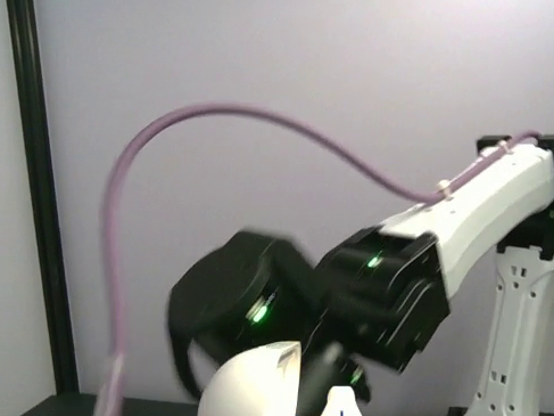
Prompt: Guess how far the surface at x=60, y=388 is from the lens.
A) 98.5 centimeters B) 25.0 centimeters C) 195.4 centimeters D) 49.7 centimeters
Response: A)

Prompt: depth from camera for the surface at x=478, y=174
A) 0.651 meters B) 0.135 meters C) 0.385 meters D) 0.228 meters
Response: C)

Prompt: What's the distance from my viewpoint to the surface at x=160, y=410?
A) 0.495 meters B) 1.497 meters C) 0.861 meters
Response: C)

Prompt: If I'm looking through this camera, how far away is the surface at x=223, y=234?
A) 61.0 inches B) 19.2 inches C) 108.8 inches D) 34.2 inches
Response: D)

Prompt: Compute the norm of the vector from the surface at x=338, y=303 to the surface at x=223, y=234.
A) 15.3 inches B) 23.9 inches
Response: B)

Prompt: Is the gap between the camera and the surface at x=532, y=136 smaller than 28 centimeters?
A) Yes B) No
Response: B)

